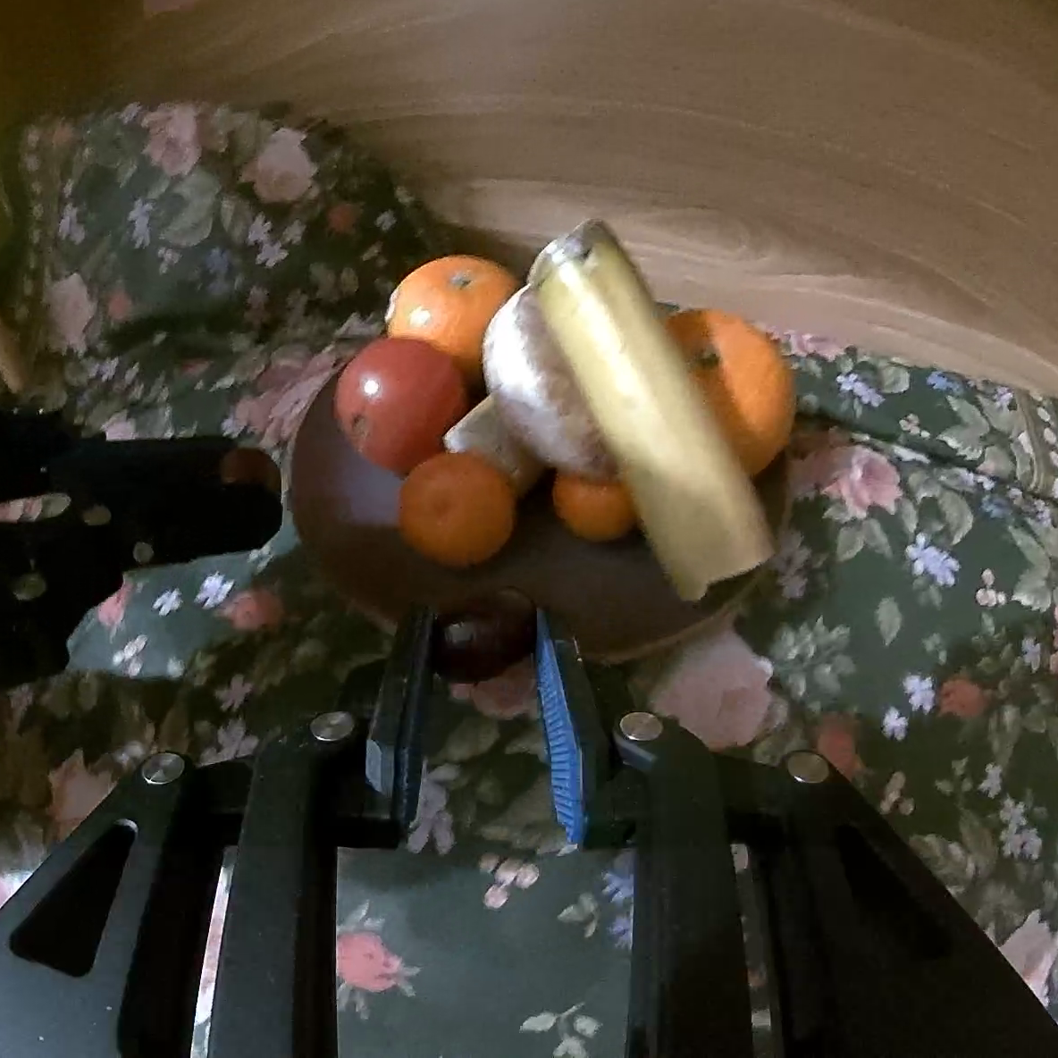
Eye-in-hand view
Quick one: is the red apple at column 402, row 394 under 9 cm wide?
yes
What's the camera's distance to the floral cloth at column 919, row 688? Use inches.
5.4 in
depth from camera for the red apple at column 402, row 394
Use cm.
18.9 cm
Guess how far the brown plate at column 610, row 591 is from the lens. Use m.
0.173 m
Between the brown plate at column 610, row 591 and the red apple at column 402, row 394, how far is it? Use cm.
9.7 cm
